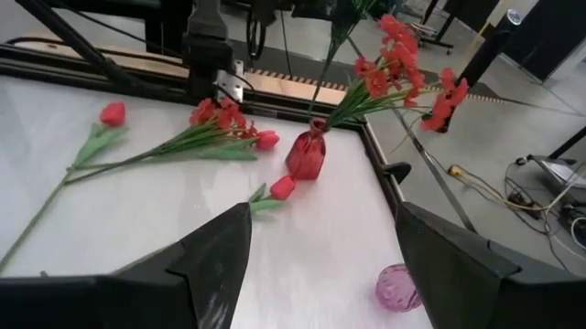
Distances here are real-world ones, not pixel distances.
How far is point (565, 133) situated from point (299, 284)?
14.526 ft

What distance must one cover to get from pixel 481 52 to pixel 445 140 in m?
0.742

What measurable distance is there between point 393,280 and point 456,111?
3.209 meters

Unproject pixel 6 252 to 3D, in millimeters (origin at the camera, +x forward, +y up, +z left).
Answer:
(324, -96, 322)

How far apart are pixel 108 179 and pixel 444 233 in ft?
1.536

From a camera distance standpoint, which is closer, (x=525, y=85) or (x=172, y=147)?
(x=172, y=147)

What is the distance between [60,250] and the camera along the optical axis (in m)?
0.343

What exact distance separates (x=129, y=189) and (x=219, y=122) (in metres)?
0.186

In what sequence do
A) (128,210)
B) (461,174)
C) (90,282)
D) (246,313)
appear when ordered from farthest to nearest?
(461,174)
(128,210)
(246,313)
(90,282)

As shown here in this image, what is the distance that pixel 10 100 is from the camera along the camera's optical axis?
47.1cm

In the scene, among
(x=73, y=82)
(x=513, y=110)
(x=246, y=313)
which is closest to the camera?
(x=246, y=313)

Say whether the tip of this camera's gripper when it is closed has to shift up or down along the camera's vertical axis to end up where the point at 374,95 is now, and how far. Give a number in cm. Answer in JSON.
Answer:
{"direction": "up", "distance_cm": 11.1}

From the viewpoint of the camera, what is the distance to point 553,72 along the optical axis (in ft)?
14.253

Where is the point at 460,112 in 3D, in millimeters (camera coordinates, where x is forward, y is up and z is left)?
(3127, 569, -1737)

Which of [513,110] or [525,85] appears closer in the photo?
[513,110]

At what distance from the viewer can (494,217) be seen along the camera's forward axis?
201.2 cm

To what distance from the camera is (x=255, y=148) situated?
56.4 cm

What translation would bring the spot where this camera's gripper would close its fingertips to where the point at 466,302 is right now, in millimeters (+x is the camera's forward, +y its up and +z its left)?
(-40, -14, -30)

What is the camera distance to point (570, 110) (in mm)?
4065

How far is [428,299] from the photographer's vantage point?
0.085 meters

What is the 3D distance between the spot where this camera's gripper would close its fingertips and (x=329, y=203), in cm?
41.8

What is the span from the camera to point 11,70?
1.652 ft

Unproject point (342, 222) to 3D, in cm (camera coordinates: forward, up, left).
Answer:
(50.1, -9.6, -7.8)

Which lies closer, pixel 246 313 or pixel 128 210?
pixel 246 313

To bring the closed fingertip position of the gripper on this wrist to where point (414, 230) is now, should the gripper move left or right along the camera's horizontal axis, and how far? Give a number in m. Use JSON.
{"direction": "right", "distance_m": 0.026}

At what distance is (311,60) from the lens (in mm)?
2921

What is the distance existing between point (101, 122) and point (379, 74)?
0.454 m
